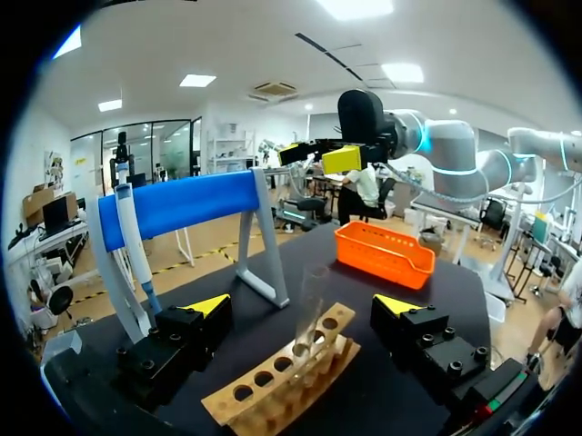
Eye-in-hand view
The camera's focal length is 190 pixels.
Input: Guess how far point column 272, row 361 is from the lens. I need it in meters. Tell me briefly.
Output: Roughly 0.18 m from the viewpoint.
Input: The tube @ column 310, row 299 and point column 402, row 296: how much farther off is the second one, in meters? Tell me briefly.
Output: It's 0.24 m deeper.
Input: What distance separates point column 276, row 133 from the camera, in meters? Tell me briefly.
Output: Estimated at 5.45 m.
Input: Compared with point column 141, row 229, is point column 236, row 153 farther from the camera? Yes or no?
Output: yes
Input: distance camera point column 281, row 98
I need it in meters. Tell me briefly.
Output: Roughly 4.21 m from the viewpoint.
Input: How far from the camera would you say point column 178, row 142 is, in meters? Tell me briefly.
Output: 4.48 m, roughly.
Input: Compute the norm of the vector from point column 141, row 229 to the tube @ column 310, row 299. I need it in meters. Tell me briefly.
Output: Somewhere around 0.22 m.
